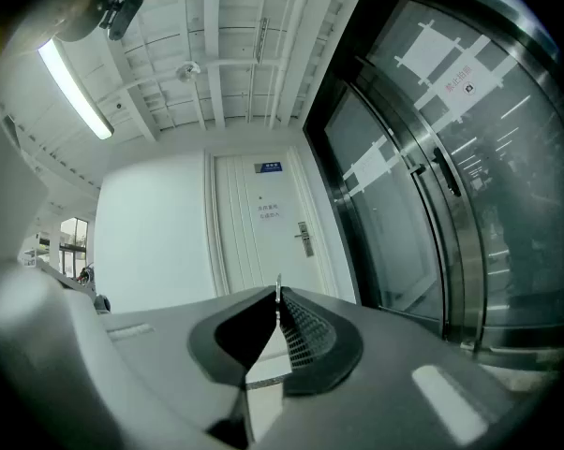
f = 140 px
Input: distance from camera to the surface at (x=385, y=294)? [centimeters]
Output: about 101 cm
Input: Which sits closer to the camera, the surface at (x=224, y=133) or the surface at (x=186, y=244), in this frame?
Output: the surface at (x=186, y=244)
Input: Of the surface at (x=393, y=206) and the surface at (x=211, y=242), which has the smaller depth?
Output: the surface at (x=393, y=206)
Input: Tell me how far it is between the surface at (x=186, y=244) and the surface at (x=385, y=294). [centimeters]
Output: about 177 cm
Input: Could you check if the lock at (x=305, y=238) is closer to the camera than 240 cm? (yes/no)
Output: yes
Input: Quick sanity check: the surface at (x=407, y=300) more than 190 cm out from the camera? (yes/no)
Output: no
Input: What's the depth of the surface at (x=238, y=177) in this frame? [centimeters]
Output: about 135 cm
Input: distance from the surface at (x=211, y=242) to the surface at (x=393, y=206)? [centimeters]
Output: about 146 cm
